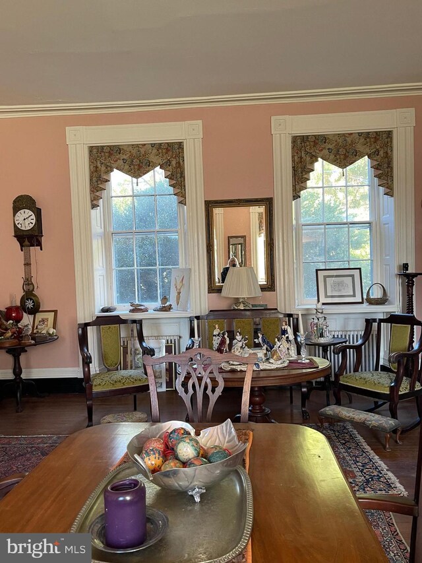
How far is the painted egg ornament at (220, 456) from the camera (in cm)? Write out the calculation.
Edges: (207, 459), (229, 453)
Physical size ~ 6.8 cm
Size in pixels = sqrt((229 - 207)**2 + (459 - 453)**2) = 23 px
Focal length ~ 460 px
Depth = focal length * physical size / size in pixels = 460 * 6.8 / 23 = 136.0 cm
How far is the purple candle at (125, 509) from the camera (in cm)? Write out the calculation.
Edges: (126, 478), (125, 549)
Physical size ~ 16.8 cm
Size in pixels = sqrt((126 - 125)**2 + (549 - 478)**2) = 71 px
Depth = focal length * physical size / size in pixels = 460 * 16.8 / 71 = 108.8 cm
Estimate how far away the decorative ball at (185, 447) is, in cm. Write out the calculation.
Edges: (186, 435), (186, 463)
Physical size ~ 8.2 cm
Size in pixels = 463 - 435 = 28 px
Depth = focal length * physical size / size in pixels = 460 * 8.2 / 28 = 134.7 cm
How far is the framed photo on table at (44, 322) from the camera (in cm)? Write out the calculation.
Edges: (32, 322), (57, 322)
Physical size ~ 28.8 cm
Size in pixels = 57 - 32 = 25 px
Depth = focal length * physical size / size in pixels = 460 * 28.8 / 25 = 529.9 cm
